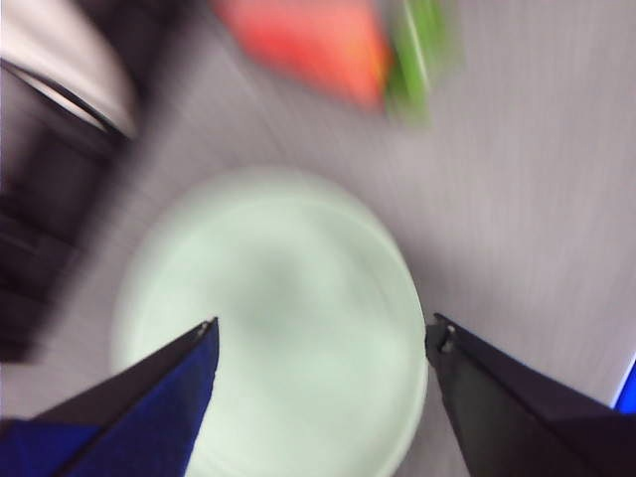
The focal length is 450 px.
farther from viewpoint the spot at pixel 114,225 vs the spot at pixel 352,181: the spot at pixel 114,225
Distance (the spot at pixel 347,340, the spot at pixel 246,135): 18 cm
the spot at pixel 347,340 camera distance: 29 cm
